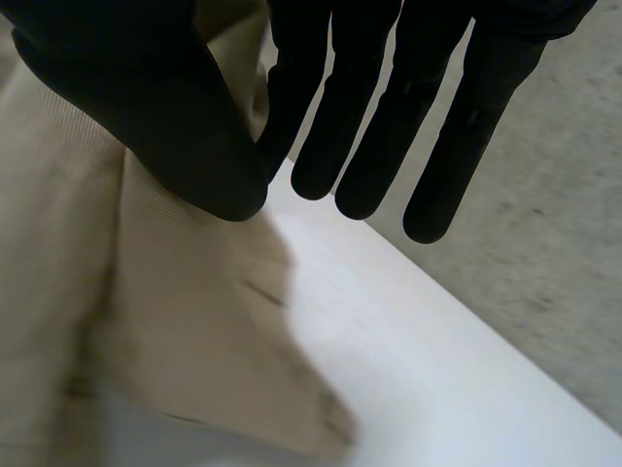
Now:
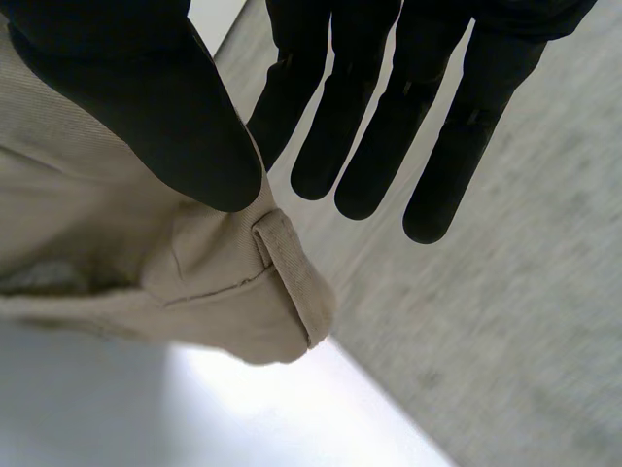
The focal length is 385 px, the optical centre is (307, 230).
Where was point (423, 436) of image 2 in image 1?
[534, 366]
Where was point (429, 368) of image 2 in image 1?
[538, 291]
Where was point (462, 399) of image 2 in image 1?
[583, 324]
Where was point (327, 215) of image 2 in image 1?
hidden
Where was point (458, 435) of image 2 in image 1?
[579, 364]
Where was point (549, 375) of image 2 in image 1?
out of view
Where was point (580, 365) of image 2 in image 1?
out of view
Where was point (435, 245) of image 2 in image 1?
[541, 150]
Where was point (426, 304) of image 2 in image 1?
[532, 219]
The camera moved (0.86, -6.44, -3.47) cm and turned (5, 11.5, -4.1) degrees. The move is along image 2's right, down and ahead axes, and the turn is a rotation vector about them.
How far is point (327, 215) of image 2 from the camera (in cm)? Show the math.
In image 1: hidden, so can't triangulate
Depth ≈ 69.7 cm
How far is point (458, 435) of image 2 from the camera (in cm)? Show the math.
In image 1: (579, 364)
Lens distortion: small
With the camera's turn undone = (579, 364) rotated by (-5, -11.5, 4.1) degrees = (473, 401)
Parallax in y = 401 - 435 = -34 px
Pixels from centre = 401 - 230 = 171 px
Depth = (focal length × move down - pixels from centre × move ahead) / parallax = (385 × (-6.44) - 171 × (-3.47)) / (-34) = (-2479.4 - (-593.37)) / (-34) = -1886.03 / (-34) = 55.5 cm
